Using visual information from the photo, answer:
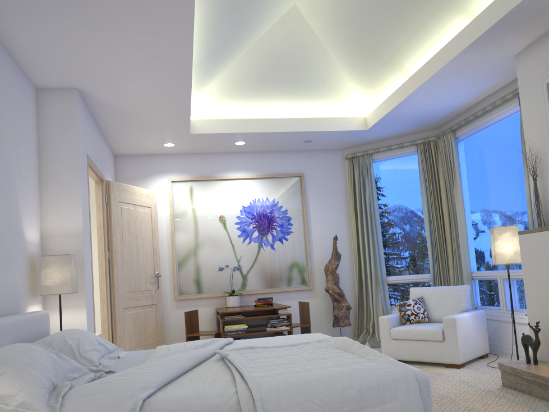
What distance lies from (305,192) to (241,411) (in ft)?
15.4

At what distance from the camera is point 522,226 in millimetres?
4606

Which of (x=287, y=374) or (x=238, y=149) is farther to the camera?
(x=238, y=149)

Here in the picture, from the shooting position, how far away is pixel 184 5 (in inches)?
114

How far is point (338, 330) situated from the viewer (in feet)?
20.2

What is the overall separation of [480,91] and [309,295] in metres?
3.00

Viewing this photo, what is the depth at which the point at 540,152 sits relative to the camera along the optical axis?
12.2 ft

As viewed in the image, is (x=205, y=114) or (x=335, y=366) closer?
(x=335, y=366)

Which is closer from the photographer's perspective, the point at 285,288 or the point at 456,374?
the point at 456,374

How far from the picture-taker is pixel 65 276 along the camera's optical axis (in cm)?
340

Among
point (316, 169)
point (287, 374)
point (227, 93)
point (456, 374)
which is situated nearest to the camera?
point (287, 374)

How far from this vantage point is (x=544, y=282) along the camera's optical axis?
3.55m

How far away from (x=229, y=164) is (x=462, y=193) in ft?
9.02

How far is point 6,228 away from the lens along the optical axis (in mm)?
2984

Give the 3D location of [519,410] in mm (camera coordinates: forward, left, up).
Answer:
(2987, -1502, -1252)

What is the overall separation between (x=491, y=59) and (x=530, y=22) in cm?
56

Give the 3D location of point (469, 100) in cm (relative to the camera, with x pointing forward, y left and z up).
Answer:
(494, -190, 103)

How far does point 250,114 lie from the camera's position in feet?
18.4

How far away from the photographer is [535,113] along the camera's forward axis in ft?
12.3

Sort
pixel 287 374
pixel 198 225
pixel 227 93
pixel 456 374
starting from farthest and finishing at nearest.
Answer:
pixel 198 225 > pixel 227 93 > pixel 456 374 > pixel 287 374

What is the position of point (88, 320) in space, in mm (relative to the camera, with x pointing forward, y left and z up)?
(3764, 1429, -882)

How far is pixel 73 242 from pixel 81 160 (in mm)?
641

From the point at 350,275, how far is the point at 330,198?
3.33 feet
